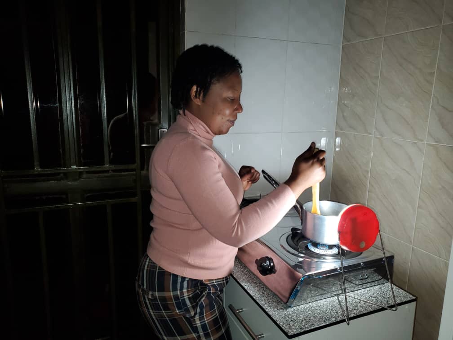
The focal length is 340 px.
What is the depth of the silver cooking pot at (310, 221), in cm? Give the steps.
Edges: (261, 170), (347, 206)
Actual size ≈ 26.7 cm
Apparent size = sqrt((347 - 261)^2 + (206 - 170)^2) = 93 px
Distance from the camera = focal length * actual size / apparent size = 340 * 26.7 / 93 = 97.6 cm
